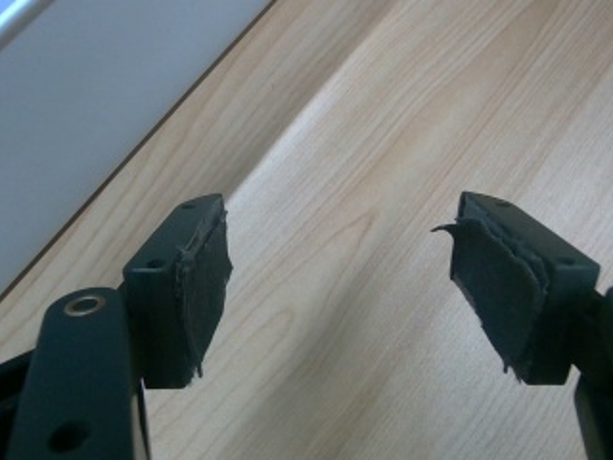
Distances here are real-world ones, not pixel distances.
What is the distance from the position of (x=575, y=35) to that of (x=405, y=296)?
0.142 meters

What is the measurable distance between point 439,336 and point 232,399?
7.8cm

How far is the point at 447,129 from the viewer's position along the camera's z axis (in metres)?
0.173

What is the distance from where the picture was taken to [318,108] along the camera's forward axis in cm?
17.8

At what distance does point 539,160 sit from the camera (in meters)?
0.167

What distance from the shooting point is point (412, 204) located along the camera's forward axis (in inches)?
6.46

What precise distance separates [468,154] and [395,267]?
57 mm

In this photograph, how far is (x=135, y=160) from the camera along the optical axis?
0.175 meters

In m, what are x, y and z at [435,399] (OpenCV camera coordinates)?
(0.045, 0.059, 0.144)

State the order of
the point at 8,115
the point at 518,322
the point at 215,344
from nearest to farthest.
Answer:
the point at 518,322 → the point at 8,115 → the point at 215,344

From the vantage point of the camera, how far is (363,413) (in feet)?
0.474

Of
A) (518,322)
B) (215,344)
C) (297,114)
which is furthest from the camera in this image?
(297,114)

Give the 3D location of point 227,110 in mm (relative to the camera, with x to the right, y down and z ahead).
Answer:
(-34, -52, 179)

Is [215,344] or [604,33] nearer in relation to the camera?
[215,344]

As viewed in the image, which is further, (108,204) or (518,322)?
(108,204)

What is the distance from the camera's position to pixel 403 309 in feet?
0.503

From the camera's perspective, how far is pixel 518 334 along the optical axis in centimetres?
7.8

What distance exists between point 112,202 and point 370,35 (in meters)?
0.134

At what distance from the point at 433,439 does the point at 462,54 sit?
15.7 cm

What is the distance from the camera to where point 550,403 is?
0.467 ft

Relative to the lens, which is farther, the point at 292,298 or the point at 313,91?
the point at 313,91

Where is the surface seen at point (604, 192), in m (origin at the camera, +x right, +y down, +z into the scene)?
(0.118, -0.015, 0.162)

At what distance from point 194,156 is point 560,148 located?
0.495ft
